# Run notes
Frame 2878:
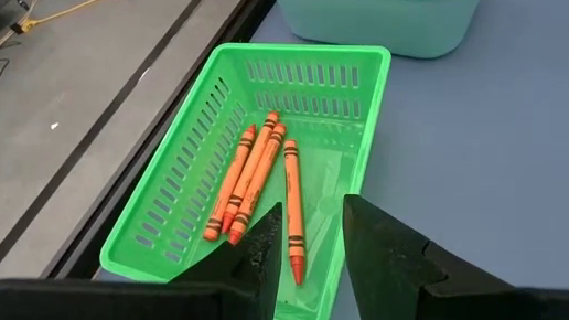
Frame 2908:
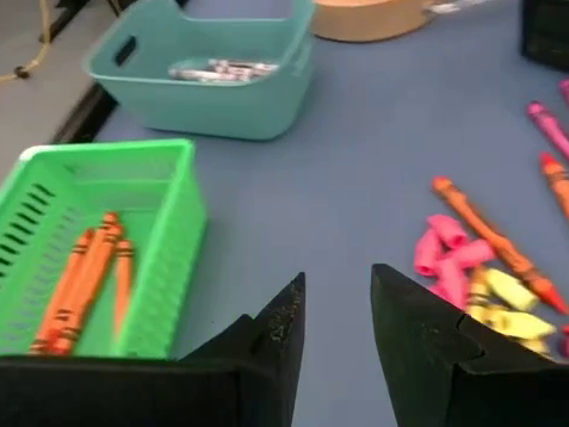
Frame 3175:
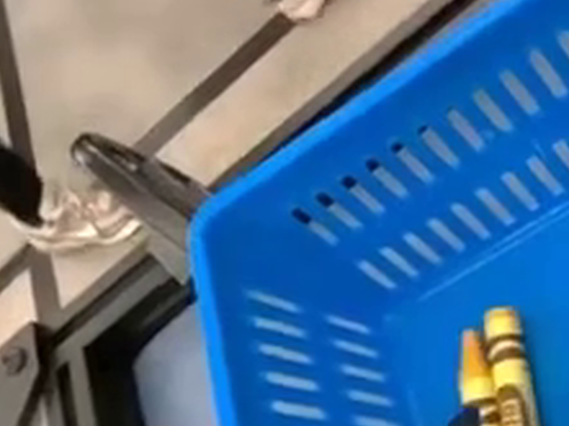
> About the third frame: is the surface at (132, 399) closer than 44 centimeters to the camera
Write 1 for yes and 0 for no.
1
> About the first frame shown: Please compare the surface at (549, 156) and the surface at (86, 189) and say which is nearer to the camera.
the surface at (549, 156)
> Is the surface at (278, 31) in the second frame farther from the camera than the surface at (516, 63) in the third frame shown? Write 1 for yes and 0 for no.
1
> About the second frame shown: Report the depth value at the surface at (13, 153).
approx. 170.4 centimeters
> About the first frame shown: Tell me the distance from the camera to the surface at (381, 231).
approx. 7.9 centimeters
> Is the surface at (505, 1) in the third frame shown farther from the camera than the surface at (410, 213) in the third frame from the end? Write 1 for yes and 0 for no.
0
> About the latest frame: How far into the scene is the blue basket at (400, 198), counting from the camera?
approx. 19.4 centimeters
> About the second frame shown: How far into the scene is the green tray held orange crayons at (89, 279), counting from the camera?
approx. 23.3 centimeters
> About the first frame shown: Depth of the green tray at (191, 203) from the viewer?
approx. 21.6 centimeters
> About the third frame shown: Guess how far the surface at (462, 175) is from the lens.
approx. 19.1 centimeters
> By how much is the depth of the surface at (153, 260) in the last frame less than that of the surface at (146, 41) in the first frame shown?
153.5 centimeters
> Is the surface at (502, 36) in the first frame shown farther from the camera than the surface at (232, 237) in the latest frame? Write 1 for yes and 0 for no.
1
